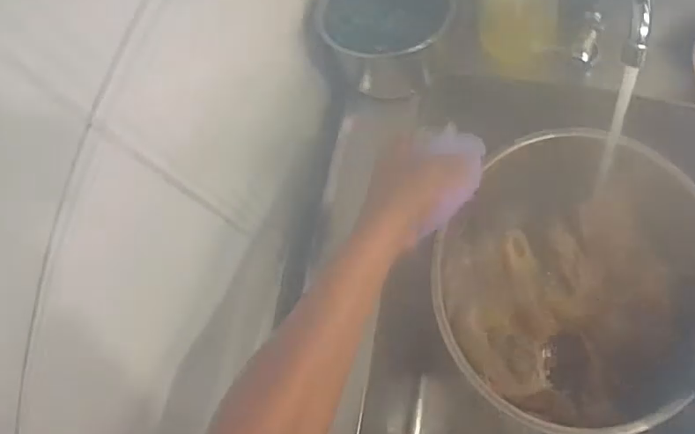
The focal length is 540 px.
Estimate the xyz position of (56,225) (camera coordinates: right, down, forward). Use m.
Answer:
(-0.199, -0.003, 0.330)

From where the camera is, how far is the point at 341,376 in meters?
0.40

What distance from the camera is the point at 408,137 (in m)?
0.50

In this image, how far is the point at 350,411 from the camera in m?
0.55

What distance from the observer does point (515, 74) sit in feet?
2.08

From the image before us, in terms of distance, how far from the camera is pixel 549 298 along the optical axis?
0.61 m

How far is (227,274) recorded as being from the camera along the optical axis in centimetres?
54.7

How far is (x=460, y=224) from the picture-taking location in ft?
2.10

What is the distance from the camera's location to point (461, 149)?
510 mm

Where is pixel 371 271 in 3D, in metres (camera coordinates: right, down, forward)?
(0.018, 0.042, 0.419)

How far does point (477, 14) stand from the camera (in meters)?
0.60
